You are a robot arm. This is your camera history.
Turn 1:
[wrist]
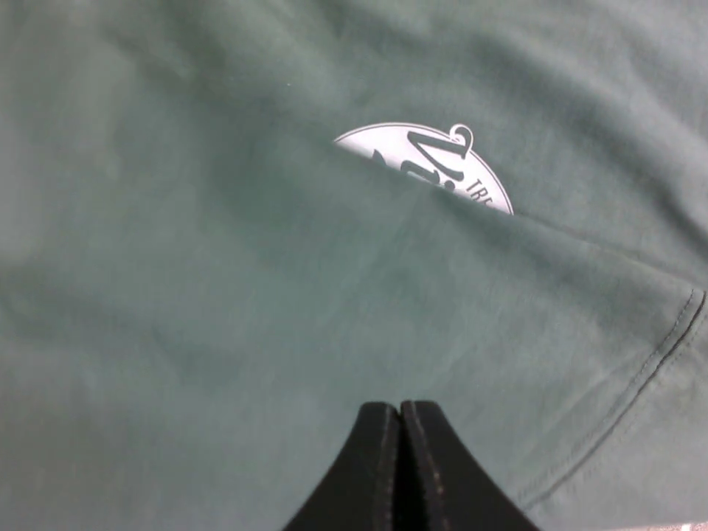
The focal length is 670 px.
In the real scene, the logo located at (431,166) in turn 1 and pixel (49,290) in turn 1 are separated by 13 cm, point to point.
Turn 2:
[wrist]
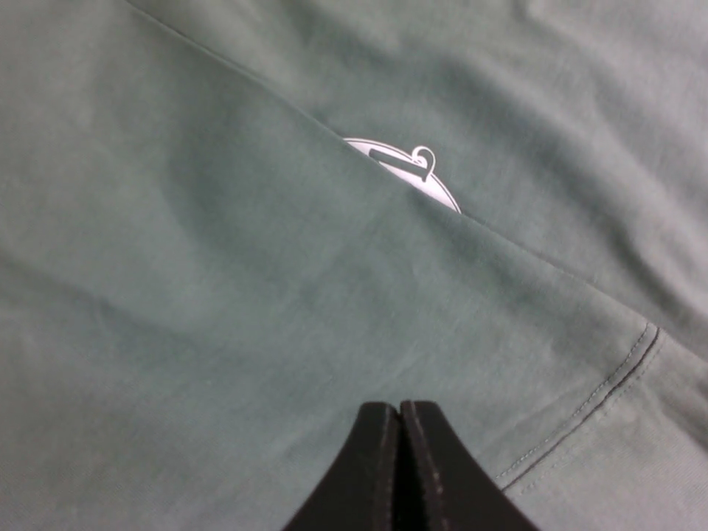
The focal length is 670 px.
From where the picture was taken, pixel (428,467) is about 9 cm away.
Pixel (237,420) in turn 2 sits 21 cm from the camera.
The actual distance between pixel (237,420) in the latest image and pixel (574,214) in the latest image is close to 13 cm.
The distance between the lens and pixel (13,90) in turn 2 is 22 cm.
